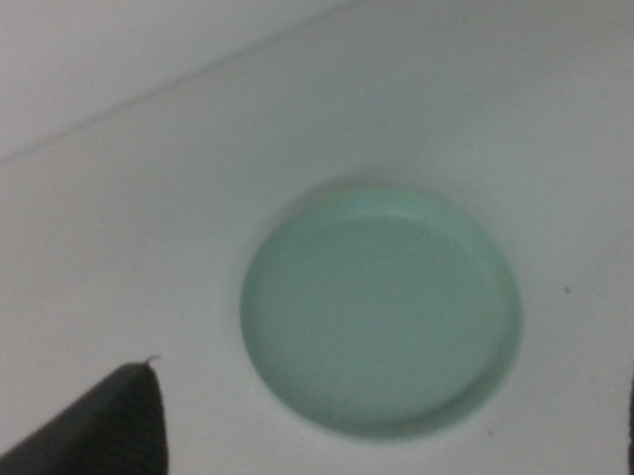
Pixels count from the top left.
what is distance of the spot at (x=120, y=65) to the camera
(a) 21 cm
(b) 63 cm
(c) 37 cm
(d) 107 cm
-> b
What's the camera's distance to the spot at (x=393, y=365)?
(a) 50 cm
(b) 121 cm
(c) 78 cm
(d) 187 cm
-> a
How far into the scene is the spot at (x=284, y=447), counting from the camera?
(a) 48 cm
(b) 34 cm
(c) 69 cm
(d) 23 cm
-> a
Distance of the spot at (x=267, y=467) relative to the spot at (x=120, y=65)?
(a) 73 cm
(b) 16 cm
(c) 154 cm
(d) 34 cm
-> d
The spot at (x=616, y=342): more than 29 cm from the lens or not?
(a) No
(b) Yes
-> b
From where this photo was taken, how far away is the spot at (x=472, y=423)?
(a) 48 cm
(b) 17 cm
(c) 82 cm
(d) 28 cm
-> a
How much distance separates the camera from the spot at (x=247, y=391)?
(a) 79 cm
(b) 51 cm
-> b
